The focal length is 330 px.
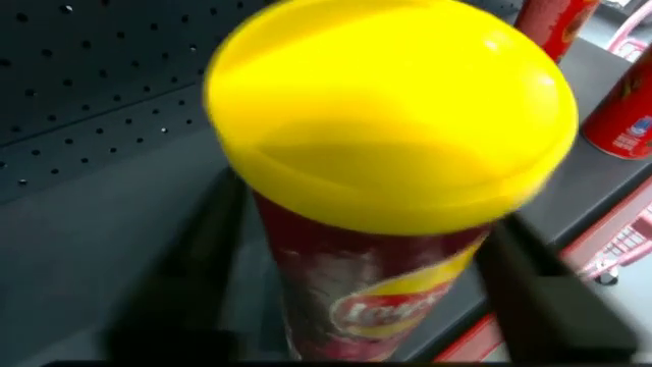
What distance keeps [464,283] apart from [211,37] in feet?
0.949

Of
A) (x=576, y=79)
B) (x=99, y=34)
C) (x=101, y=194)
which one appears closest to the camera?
(x=99, y=34)

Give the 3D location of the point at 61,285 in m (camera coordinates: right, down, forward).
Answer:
(-0.195, 0.072, 0.245)

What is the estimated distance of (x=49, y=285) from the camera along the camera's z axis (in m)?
0.245

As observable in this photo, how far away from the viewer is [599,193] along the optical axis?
12.17 inches

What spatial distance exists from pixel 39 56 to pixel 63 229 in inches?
5.31

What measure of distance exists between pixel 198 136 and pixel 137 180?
0.074 metres

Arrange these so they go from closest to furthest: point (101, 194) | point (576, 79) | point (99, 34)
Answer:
point (99, 34)
point (101, 194)
point (576, 79)

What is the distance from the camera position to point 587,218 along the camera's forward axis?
0.293 metres

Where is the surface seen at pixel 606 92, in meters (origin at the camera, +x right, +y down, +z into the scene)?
(0.351, -0.121, 0.412)

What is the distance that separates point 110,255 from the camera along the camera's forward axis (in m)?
0.261

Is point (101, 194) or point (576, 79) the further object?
point (576, 79)

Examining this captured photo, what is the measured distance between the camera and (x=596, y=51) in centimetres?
47.7

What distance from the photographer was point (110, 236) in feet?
0.891

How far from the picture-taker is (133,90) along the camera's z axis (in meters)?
0.288

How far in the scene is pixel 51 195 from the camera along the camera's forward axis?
0.297 meters

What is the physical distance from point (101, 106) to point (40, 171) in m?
0.081

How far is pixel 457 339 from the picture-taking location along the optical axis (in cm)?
22.9

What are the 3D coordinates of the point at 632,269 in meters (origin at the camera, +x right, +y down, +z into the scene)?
(1.250, 0.328, 1.351)

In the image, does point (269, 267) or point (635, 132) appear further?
point (635, 132)

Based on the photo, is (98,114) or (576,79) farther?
(576,79)

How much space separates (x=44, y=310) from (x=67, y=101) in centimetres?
16.0

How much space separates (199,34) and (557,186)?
0.353m
